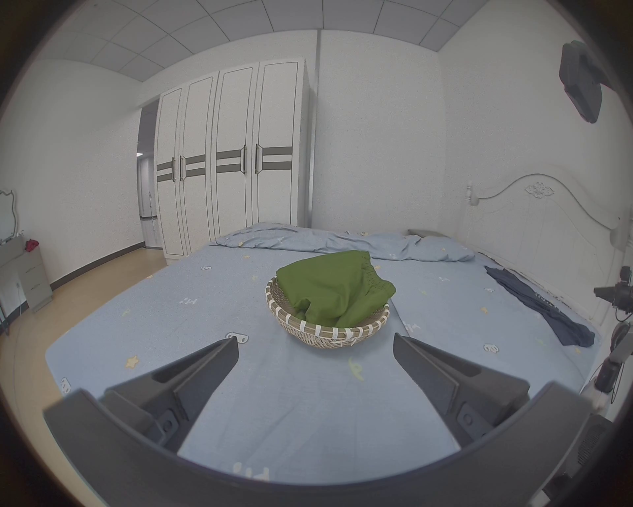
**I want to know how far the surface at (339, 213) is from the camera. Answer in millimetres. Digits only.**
1868

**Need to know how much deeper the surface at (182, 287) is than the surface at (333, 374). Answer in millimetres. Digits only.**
216

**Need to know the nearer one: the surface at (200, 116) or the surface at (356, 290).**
surface at (356, 290)

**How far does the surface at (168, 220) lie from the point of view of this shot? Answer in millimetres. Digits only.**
1465

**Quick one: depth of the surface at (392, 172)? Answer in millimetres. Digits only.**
1678

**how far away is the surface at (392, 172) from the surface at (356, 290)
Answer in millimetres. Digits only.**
1782

